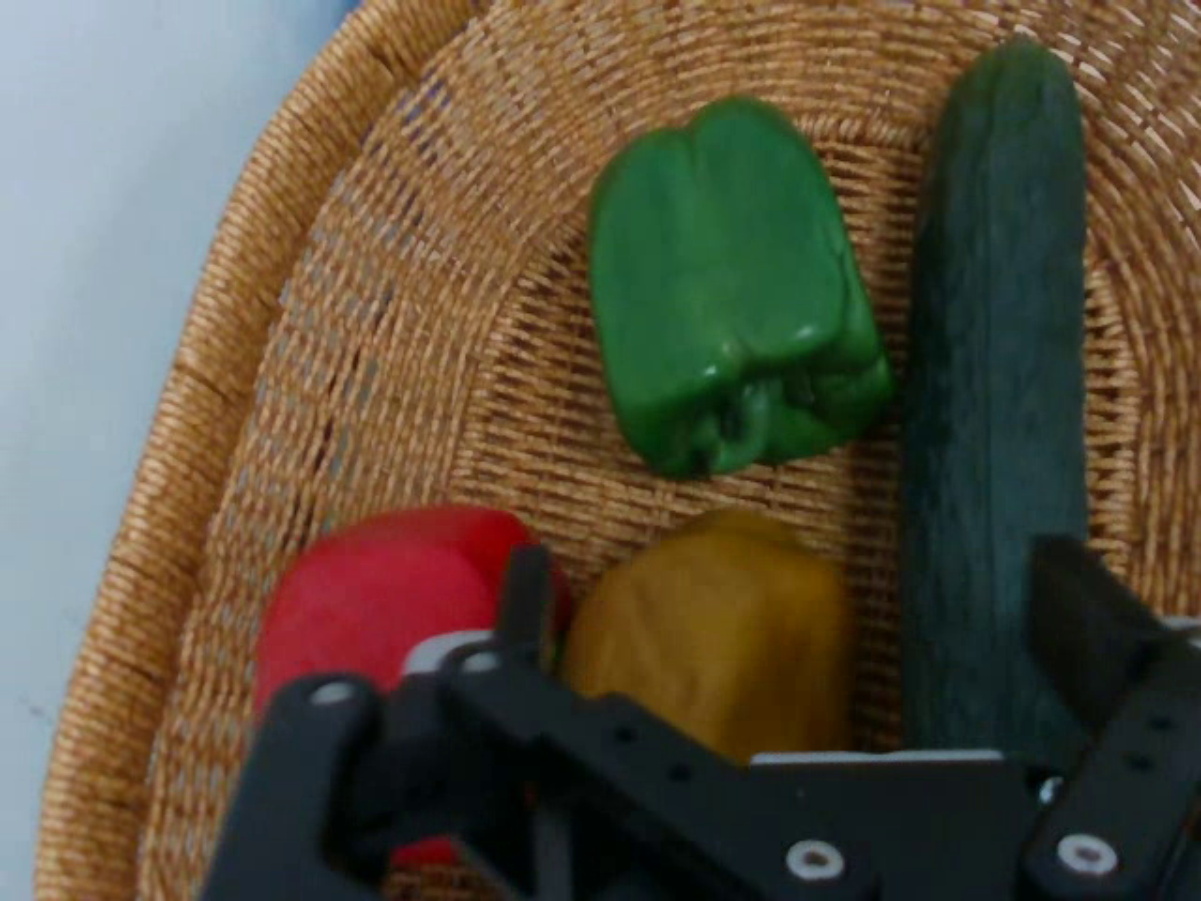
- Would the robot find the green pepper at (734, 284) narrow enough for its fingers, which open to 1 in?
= Nope
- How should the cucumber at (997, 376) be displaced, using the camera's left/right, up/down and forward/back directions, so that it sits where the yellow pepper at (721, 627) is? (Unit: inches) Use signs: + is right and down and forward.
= [-2.4, 2.1, -0.5]
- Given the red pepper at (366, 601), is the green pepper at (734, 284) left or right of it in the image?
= right
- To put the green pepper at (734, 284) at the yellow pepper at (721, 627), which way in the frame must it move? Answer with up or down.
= down
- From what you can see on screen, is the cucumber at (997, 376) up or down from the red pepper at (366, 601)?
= up
